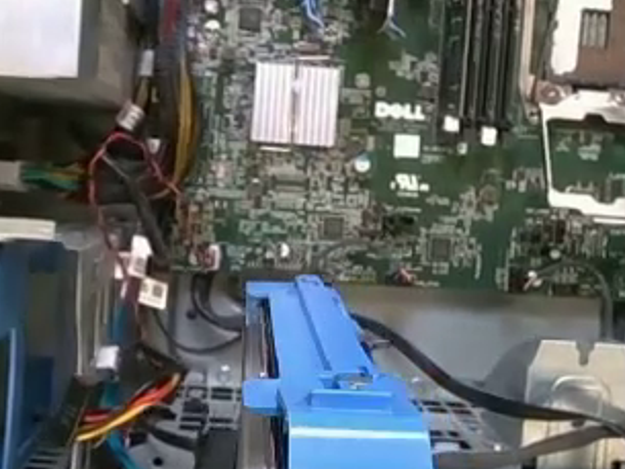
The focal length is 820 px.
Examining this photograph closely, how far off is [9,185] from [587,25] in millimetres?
311

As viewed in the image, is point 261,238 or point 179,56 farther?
point 261,238

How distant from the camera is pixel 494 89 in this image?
0.443 m

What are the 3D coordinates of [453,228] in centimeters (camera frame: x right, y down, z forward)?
(7.6, -0.4, 44.8)

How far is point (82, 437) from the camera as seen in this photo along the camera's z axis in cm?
26.7

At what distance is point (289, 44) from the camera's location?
432mm

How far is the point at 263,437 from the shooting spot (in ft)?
0.413

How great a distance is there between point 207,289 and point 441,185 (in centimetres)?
13.9

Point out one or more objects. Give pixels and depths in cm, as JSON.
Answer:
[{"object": "motherboard", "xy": [447, 66], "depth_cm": 43.8}]

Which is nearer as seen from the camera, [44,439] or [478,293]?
[44,439]

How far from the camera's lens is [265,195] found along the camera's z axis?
43.7 centimetres

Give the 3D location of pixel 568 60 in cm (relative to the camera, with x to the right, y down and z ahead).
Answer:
(13.6, -9.3, 44.5)

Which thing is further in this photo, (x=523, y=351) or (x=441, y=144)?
(x=441, y=144)

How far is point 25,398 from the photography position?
1.175 feet

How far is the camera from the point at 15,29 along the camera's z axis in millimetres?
276

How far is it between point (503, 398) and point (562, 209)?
0.125 m

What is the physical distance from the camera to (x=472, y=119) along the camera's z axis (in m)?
0.435

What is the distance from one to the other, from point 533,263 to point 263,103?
171mm
